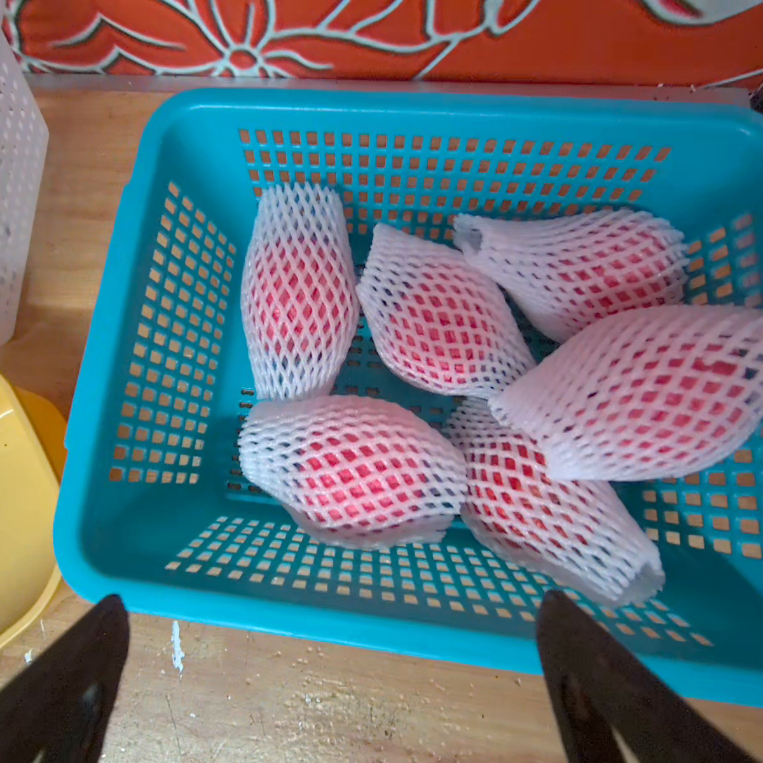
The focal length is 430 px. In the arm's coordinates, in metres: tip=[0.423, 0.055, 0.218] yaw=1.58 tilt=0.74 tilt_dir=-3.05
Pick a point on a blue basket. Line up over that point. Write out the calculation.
Blue basket: pixel (396, 109)
Where the gripper would land: (355, 549)
Offset right in the picture ~ 0.026 m
Offset up in the picture ~ 0.220 m
Picture right, in the arm's axes = (cos(yaw), sin(yaw)) = (cos(1.58), sin(1.58)) = (-0.009, 1.000)
Picture up, in the arm's axes = (-sin(yaw), cos(yaw)) = (-1.000, -0.009)
Move = offset right * picture right + offset up * picture up = 0.026 * (-0.009, 1.000) + 0.220 * (-1.000, -0.009) = (-0.220, 0.024) m
Goal = tip + move = (0.423, 0.055) + (-0.220, 0.024) = (0.203, 0.079) m
Length of the move = sqrt((-0.220)**2 + 0.024**2) = 0.221 m
Already lined up (within 0.02 m)? 0.221 >= 0.02, so no
